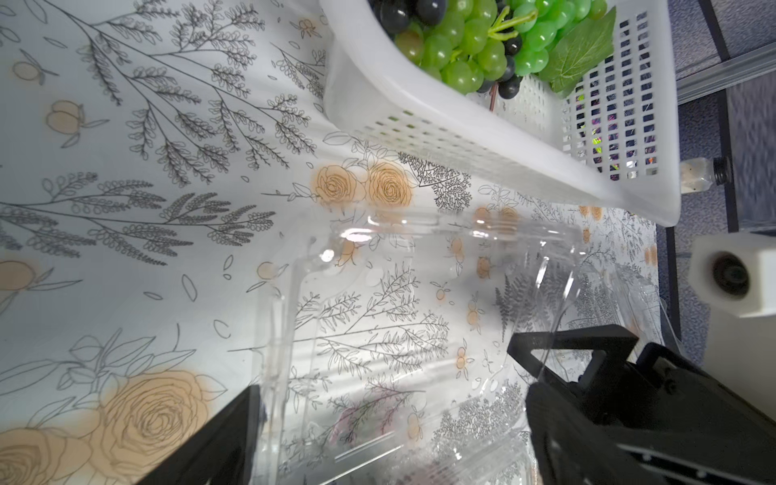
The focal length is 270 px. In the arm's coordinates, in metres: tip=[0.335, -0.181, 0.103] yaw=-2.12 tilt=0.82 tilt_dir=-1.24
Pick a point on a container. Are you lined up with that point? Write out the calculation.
Container: pixel (394, 386)
Where the gripper would land if it went straight down: (312, 346)
Error right in the picture: about 0.060 m
Error up in the picture: about -0.033 m
Picture right, in the arm's axes = (cos(yaw), sin(yaw)) = (cos(-2.12), sin(-2.12)) = (-0.522, -0.853)
Picture up, in the arm's axes = (-sin(yaw), cos(yaw)) = (0.853, -0.522)
Move = error right * picture right + error up * picture up = 0.060 * (-0.522, -0.853) + (-0.033) * (0.853, -0.522) = (-0.059, -0.034) m
New position = tip + move = (0.335, -0.181) + (-0.059, -0.034) = (0.276, -0.215) m
Length of the move = sqrt((-0.059)^2 + (-0.034)^2) = 0.068 m
Lined up (within 0.02 m)? 0.068 >= 0.02, so no
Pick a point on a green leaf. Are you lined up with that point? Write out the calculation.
Green leaf: pixel (586, 46)
Where the gripper would land if it went straight down: (312, 346)
Error right in the picture: about 0.232 m
Error up in the picture: about 0.246 m
Picture right, in the arm's axes = (cos(yaw), sin(yaw)) = (cos(-2.12), sin(-2.12)) = (-0.522, -0.853)
Picture up, in the arm's axes = (-sin(yaw), cos(yaw)) = (0.853, -0.522)
Move = error right * picture right + error up * picture up = 0.232 * (-0.522, -0.853) + 0.246 * (0.853, -0.522) = (0.089, -0.326) m
New position = tip + move = (0.335, -0.181) + (0.089, -0.326) = (0.424, -0.507) m
Length of the move = sqrt(0.089^2 + (-0.326)^2) = 0.338 m
Lined up (within 0.02 m)? 0.338 >= 0.02, so no
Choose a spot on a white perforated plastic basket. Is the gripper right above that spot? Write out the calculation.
White perforated plastic basket: pixel (612, 128)
Where the gripper would land if it went straight down: (312, 346)
Error right in the picture: about 0.290 m
Error up in the picture: about 0.186 m
Picture right, in the arm's axes = (cos(yaw), sin(yaw)) = (cos(-2.12), sin(-2.12)) = (-0.522, -0.853)
Picture up, in the arm's axes = (-sin(yaw), cos(yaw)) = (0.853, -0.522)
Move = error right * picture right + error up * picture up = 0.290 * (-0.522, -0.853) + 0.186 * (0.853, -0.522) = (0.007, -0.344) m
New position = tip + move = (0.335, -0.181) + (0.007, -0.344) = (0.342, -0.525) m
Length of the move = sqrt(0.007^2 + (-0.344)^2) = 0.344 m
Lined up (within 0.02 m)? 0.344 >= 0.02, so no
